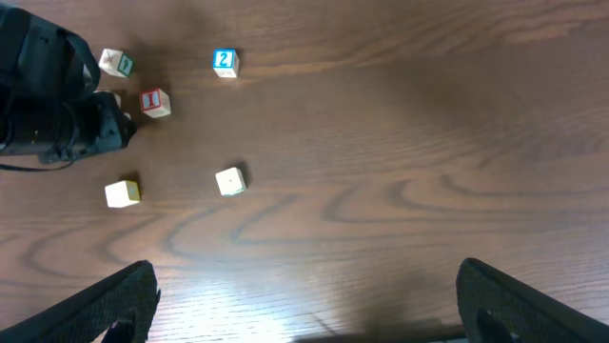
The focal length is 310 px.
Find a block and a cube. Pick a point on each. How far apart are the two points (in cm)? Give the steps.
Block: pixel (121, 191), depth ≈ 42.4 cm
Cube: pixel (155, 104), depth ≈ 44.0 cm
Offset across the image ≈ 12.9 cm
Depth offset = 44.0 - 42.4 = 1.6 cm
Total distance = sqrt(offset across the image^2 + depth offset^2) = sqrt(12.9^2 + 1.6^2) = 13.0 cm
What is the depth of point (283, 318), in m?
0.42
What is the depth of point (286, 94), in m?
0.47
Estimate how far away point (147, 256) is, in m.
0.44
